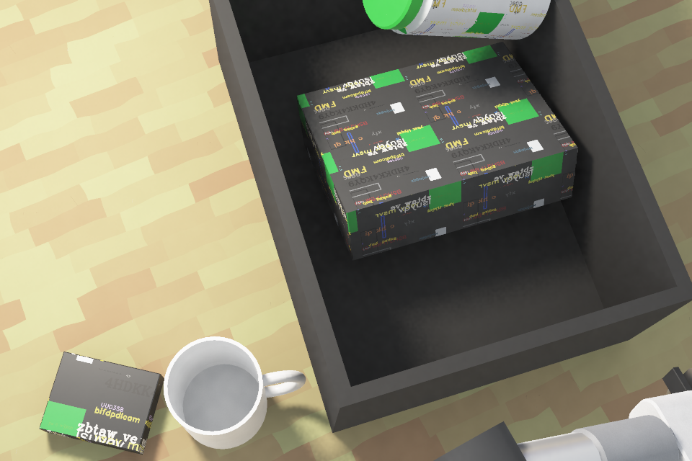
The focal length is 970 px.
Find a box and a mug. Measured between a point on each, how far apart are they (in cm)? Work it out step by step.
Box: at (435, 148), depth ≈ 86.8 cm
Mug: at (222, 391), depth ≈ 89.9 cm
Offset in the image plane ≈ 29.5 cm
Depth offset = 89.9 - 86.8 = 3.1 cm
Distance = √(offset in the image plane² + depth offset²) = √(29.5² + 3.1²) = 29.7 cm
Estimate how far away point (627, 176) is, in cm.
80.9
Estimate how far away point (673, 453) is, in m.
0.63
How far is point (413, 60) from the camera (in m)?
1.02
